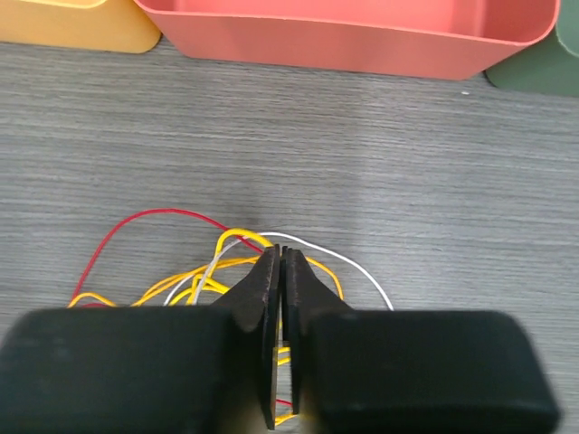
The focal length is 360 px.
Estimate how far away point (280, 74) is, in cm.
20.7
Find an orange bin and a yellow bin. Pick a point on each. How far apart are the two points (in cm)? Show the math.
Orange bin: at (450, 40), depth ≈ 15.2 cm
Yellow bin: at (93, 24), depth ≈ 16.6 cm
Offset in the image plane ≈ 16.4 cm
Depth offset = 16.6 - 15.2 = 1.4 cm
Total distance = sqrt(offset in the image plane^2 + depth offset^2) = sqrt(16.4^2 + 1.4^2) = 16.5 cm
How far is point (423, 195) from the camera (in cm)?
21.5
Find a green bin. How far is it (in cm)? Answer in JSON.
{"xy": [545, 68], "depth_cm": 17.0}
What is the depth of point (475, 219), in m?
0.217
